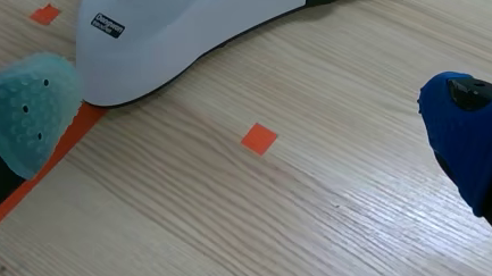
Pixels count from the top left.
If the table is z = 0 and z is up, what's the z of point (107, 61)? 46 mm
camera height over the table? 283 mm
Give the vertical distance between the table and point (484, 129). 203 mm
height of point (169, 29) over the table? 58 mm
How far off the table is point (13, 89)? 204 mm
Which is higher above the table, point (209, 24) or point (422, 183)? Point (209, 24)
